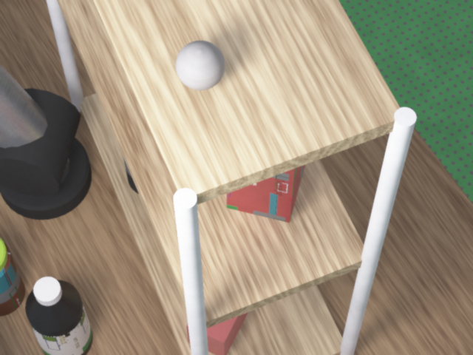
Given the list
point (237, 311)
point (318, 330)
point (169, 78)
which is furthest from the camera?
point (318, 330)

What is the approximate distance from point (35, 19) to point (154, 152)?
529 millimetres

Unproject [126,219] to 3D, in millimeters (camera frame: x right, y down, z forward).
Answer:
(-146, 55, 1482)

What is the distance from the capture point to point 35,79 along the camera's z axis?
1588 millimetres

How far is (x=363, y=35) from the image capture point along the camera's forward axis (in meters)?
2.457

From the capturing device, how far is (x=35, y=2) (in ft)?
5.420

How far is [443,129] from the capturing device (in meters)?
2.343

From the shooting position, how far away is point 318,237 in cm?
114.8

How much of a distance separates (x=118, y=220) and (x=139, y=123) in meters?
0.298

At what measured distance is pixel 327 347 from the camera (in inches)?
54.29

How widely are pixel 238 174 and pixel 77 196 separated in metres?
0.636

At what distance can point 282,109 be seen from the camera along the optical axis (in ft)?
2.950

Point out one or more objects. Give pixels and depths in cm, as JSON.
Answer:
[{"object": "ball", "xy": [200, 65], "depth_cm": 87.6}]

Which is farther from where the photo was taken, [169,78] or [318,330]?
[318,330]

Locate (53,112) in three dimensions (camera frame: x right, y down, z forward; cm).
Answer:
(-22.9, -8.2, 139.9)

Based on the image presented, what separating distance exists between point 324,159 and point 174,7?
61.5cm

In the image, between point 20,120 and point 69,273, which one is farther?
point 69,273

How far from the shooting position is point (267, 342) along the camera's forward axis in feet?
4.537
